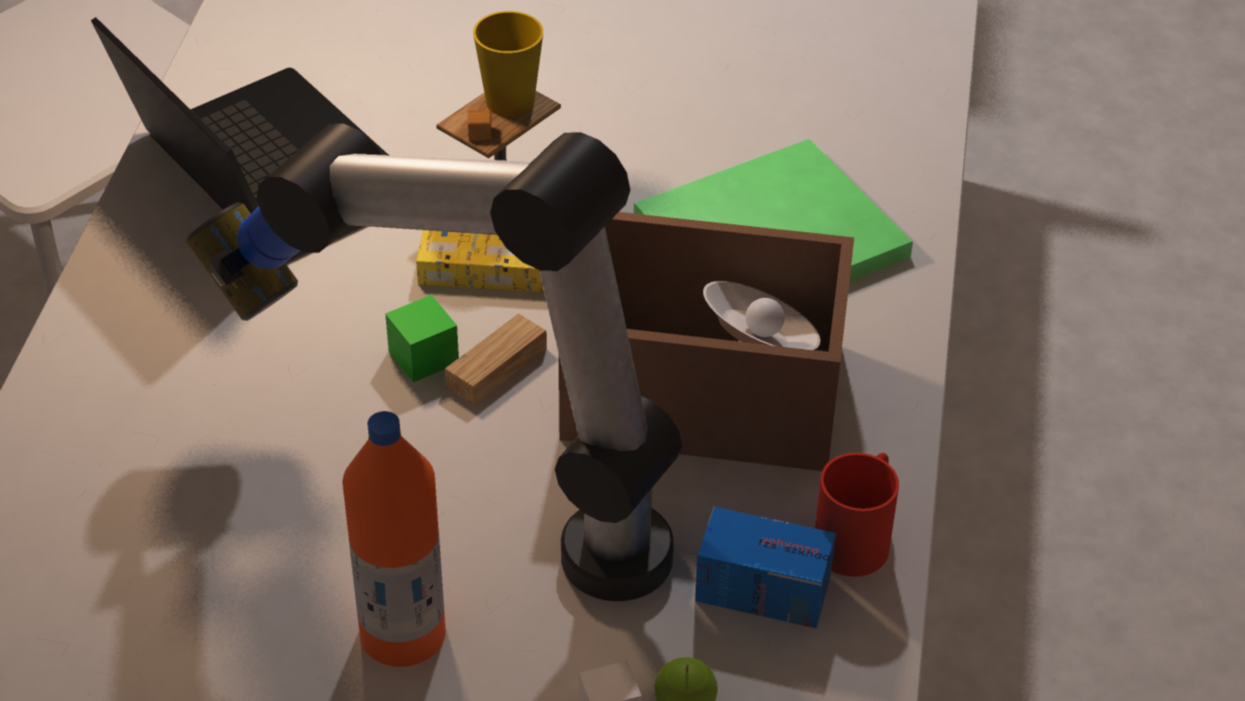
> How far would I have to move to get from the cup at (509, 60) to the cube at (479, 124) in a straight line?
0.08 meters
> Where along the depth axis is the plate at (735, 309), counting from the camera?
2.44 meters
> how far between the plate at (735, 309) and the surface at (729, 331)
0.07 meters
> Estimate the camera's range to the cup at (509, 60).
2.56 meters
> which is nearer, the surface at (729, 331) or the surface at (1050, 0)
the surface at (729, 331)
